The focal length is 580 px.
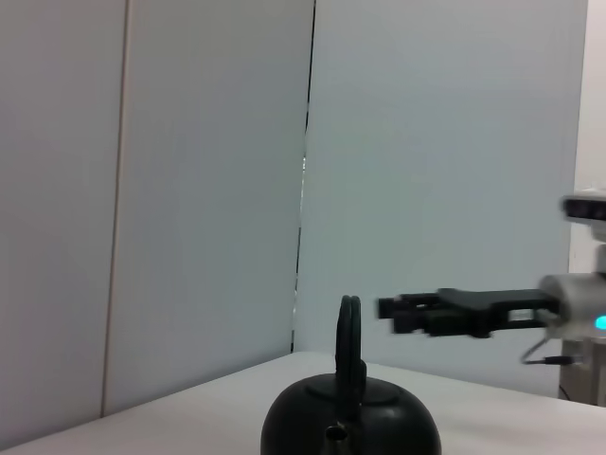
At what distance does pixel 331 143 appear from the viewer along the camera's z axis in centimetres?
94.4

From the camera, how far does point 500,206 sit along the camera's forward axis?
2.710 feet

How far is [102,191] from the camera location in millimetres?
583

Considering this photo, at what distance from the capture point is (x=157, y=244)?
0.66m

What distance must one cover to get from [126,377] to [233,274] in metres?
0.22

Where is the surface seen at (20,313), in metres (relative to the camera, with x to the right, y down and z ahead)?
(-0.243, 0.073, 0.512)

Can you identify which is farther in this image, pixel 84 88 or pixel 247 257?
pixel 247 257

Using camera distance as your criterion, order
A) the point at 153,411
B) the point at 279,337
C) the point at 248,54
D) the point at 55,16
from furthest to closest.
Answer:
the point at 279,337 > the point at 248,54 > the point at 153,411 > the point at 55,16

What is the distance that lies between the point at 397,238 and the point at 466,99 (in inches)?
9.01

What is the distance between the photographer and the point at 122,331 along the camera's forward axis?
0.62 m

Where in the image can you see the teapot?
(350, 431)

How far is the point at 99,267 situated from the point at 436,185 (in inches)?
19.94

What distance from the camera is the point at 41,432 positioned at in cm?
53.9

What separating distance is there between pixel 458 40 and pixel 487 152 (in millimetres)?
172

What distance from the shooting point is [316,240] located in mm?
953

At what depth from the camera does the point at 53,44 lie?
52.4 cm

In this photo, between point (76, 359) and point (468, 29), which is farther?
point (468, 29)

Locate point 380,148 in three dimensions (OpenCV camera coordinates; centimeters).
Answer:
(13.1, -12.8, 90.7)
